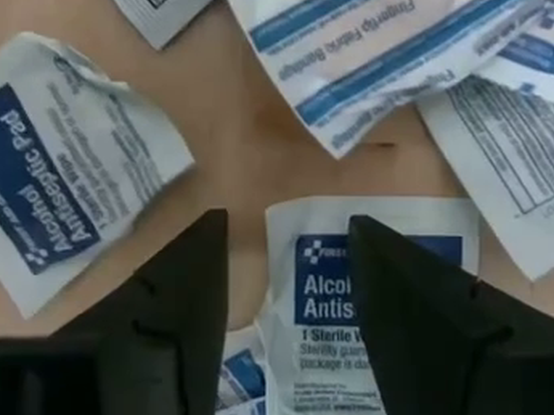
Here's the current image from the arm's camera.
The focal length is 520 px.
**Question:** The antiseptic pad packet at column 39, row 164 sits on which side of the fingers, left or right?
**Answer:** Left

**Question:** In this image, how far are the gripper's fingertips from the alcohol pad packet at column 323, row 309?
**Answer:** Approx. 0.6 inches

